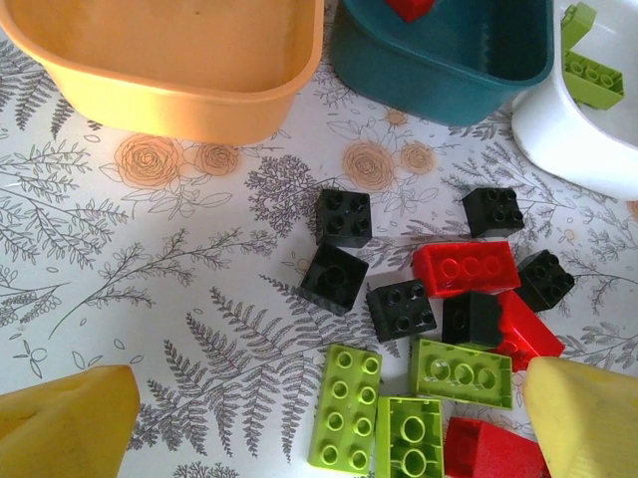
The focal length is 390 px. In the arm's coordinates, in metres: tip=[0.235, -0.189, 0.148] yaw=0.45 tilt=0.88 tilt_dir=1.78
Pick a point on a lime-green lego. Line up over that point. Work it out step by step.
Lime-green lego: pixel (346, 412)
Spot straight below the gripper: (261, 393)
Gap right in the image: about 0.045 m
Gap up in the image: about -0.011 m
Image right, in the arm's axes = (cos(yaw), sin(yaw)) = (cos(0.45), sin(0.45)) = (0.900, 0.435)
Image up, in the arm's axes = (-sin(yaw), cos(yaw)) = (-0.435, 0.900)
Move = gap right * image right + gap up * image up = 0.045 * (0.900, 0.435) + (-0.011) * (-0.435, 0.900) = (0.045, 0.010) m
Goal = tip + move = (0.235, -0.189) + (0.045, 0.010) = (0.280, -0.179) m
Length of the move = sqrt(0.045^2 + 0.010^2) = 0.046 m
Already lined up (within 0.02 m)? 0.046 >= 0.02, so no
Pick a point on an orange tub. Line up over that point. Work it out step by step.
Orange tub: pixel (197, 70)
Spot straight below the gripper: (261, 393)
Gap right in the image: about -0.057 m
Gap up in the image: about 0.209 m
Image right, in the arm's axes = (cos(yaw), sin(yaw)) = (cos(0.45), sin(0.45)) = (0.900, 0.435)
Image up, in the arm's axes = (-sin(yaw), cos(yaw)) = (-0.435, 0.900)
Move = gap right * image right + gap up * image up = -0.057 * (0.900, 0.435) + 0.209 * (-0.435, 0.900) = (-0.142, 0.163) m
Goal = tip + move = (0.235, -0.189) + (-0.142, 0.163) = (0.093, -0.026) m
Length of the move = sqrt((-0.142)^2 + 0.163^2) = 0.216 m
Already lined up (within 0.02 m)? 0.216 >= 0.02, so no
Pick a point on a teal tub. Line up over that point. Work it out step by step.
Teal tub: pixel (449, 67)
Spot straight below the gripper: (261, 393)
Gap right in the image: about 0.098 m
Gap up in the image: about 0.189 m
Image right, in the arm's axes = (cos(yaw), sin(yaw)) = (cos(0.45), sin(0.45)) = (0.900, 0.435)
Image up, in the arm's axes = (-sin(yaw), cos(yaw)) = (-0.435, 0.900)
Move = gap right * image right + gap up * image up = 0.098 * (0.900, 0.435) + 0.189 * (-0.435, 0.900) = (0.006, 0.213) m
Goal = tip + move = (0.235, -0.189) + (0.006, 0.213) = (0.241, 0.024) m
Length of the move = sqrt(0.006^2 + 0.213^2) = 0.213 m
Already lined up (within 0.02 m)? 0.213 >= 0.02, so no
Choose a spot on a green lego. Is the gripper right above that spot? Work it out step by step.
Green lego: pixel (409, 447)
Spot straight below the gripper: (261, 393)
Gap right in the image: about 0.077 m
Gap up in the image: about -0.027 m
Image right, in the arm's axes = (cos(yaw), sin(yaw)) = (cos(0.45), sin(0.45)) = (0.900, 0.435)
Image up, in the arm's axes = (-sin(yaw), cos(yaw)) = (-0.435, 0.900)
Move = gap right * image right + gap up * image up = 0.077 * (0.900, 0.435) + (-0.027) * (-0.435, 0.900) = (0.081, 0.009) m
Goal = tip + move = (0.235, -0.189) + (0.081, 0.009) = (0.316, -0.180) m
Length of the move = sqrt(0.081^2 + 0.009^2) = 0.081 m
Lined up (within 0.02 m)? 0.081 >= 0.02, so no
